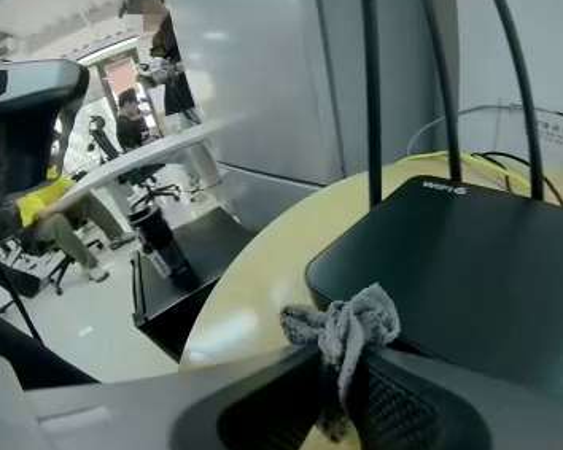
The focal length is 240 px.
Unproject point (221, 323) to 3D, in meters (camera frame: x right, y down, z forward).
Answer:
(-0.049, 0.077, 0.185)

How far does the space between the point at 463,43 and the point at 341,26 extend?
0.817 ft

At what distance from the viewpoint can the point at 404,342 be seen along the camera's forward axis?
0.086m

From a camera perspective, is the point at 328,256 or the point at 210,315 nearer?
the point at 328,256

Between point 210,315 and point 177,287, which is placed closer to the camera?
point 210,315

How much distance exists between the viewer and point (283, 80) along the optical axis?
0.354m

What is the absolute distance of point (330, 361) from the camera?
3.68 inches

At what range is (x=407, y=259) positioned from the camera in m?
0.124

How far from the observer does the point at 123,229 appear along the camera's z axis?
7.398ft

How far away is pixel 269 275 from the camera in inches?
8.44

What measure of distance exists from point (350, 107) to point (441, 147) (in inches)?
17.34

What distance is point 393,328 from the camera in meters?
0.099

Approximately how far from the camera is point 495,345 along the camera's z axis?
0.067 m

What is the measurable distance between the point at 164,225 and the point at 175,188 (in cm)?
244.3

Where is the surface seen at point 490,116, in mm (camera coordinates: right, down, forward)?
(385, -215, 322)

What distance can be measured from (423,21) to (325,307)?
745 mm

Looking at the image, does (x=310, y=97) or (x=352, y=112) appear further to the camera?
(x=352, y=112)
